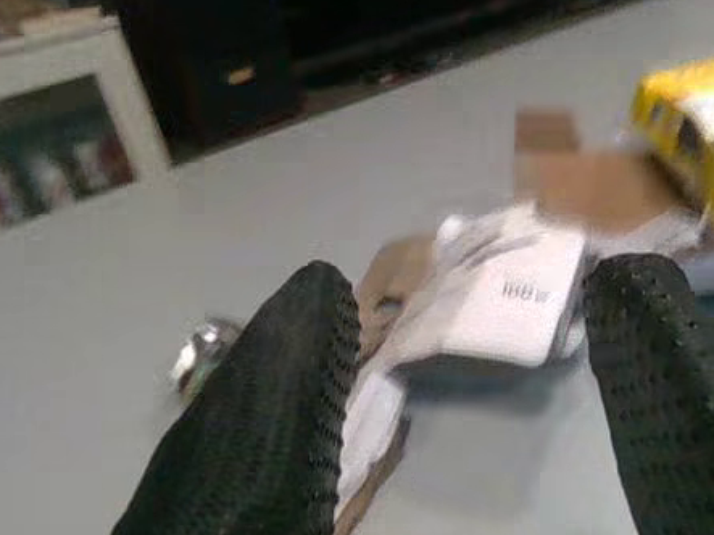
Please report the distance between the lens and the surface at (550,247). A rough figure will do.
0.30 meters

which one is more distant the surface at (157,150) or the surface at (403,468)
the surface at (157,150)

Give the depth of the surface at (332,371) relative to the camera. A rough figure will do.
0.08 meters

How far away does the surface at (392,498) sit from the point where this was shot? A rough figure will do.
0.26 meters

